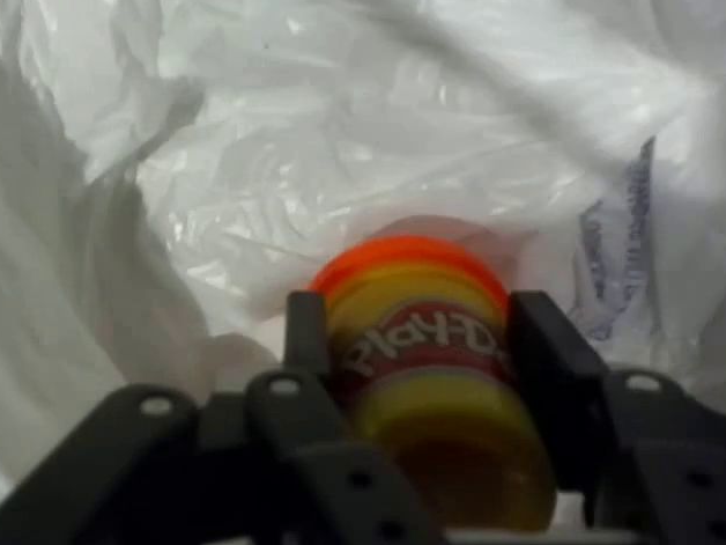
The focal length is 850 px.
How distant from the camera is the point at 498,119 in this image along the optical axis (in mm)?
196

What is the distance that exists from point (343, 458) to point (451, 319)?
0.06m

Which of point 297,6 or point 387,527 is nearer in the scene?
point 387,527

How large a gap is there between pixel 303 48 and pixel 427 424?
0.310 feet

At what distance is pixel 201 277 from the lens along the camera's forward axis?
0.22m

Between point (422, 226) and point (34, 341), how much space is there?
9.5 centimetres

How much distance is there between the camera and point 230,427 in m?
0.12

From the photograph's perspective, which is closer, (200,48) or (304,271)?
(200,48)

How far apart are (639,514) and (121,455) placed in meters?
0.06

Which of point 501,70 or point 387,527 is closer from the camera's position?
point 387,527

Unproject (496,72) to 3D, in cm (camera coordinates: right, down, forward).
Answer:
(2.9, -4.5, 19.1)

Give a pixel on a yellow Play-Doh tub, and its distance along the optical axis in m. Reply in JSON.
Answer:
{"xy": [430, 385], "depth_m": 0.142}

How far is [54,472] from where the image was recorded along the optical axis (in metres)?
0.10

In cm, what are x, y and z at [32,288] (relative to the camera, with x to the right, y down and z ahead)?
(-6.8, 0.3, 16.8)

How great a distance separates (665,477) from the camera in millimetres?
103

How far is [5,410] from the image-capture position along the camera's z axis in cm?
15.1

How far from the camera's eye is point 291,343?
14.3 cm

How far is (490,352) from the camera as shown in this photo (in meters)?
0.16
